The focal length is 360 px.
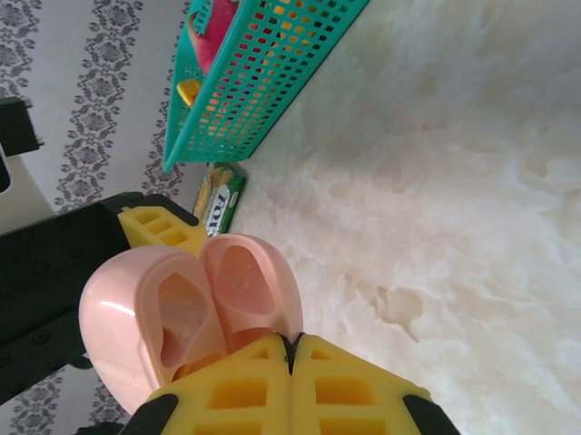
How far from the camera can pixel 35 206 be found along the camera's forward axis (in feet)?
0.571

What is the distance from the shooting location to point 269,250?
82 millimetres

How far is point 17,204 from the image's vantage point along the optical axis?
16.6 cm

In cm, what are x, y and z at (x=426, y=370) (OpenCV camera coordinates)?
(7.6, 8.3, 19.8)

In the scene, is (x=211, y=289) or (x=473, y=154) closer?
(x=211, y=289)

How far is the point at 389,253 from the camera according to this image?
0.784 feet

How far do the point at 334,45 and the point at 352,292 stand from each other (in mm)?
241

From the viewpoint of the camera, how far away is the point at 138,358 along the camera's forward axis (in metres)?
0.072

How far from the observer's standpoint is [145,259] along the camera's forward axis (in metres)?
0.075

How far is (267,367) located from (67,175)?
67.5 centimetres

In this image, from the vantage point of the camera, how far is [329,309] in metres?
0.284

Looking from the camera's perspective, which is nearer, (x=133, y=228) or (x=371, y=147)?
(x=133, y=228)

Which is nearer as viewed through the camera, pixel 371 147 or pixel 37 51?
pixel 371 147

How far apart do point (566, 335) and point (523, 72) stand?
129 mm

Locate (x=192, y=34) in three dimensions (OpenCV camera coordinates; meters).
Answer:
(-0.112, -0.213, 0.404)

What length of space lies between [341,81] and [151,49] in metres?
0.451

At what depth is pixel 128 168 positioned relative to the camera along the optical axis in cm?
65.6
